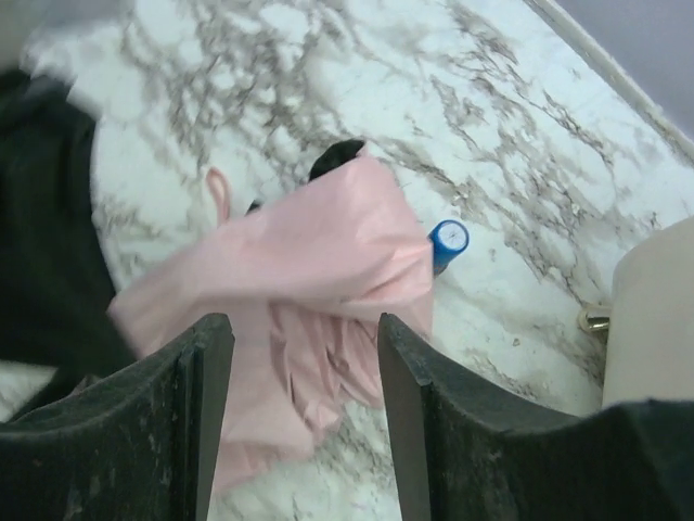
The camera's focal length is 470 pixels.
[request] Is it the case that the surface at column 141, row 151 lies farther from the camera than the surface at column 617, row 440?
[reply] Yes.
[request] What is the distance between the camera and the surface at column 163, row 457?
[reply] 8.2 cm.
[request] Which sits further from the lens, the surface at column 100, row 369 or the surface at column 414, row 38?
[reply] The surface at column 414, row 38.
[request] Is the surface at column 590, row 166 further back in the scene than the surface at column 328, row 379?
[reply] Yes.
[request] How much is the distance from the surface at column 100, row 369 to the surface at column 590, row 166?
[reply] 47.3 cm.
